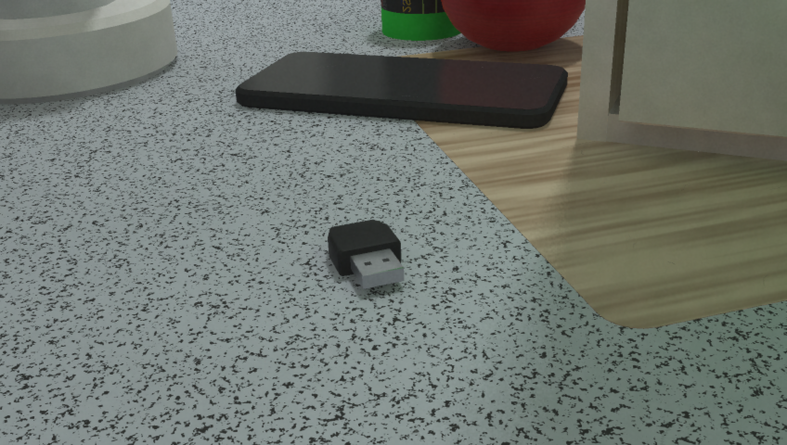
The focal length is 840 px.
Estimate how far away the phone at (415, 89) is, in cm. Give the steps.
Actual size ≈ 14.3 cm
Edges: (246, 80), (561, 98)
Size in the image = √((561 - 246)² + (98 - 80)²) = 316 px
Distance = focal length × actual size / size in the image = 840 × 14.3 / 316 = 38.0 cm
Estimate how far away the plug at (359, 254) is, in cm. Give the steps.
Actual size ≈ 2.0 cm
Edges: (331, 260), (400, 248)
Size in the image = √((400 - 331)² + (260 - 248)²) = 70 px
Distance = focal length × actual size / size in the image = 840 × 2.0 / 70 = 24.0 cm
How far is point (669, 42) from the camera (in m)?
0.29
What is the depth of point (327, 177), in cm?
30.4
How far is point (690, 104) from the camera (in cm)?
29.5
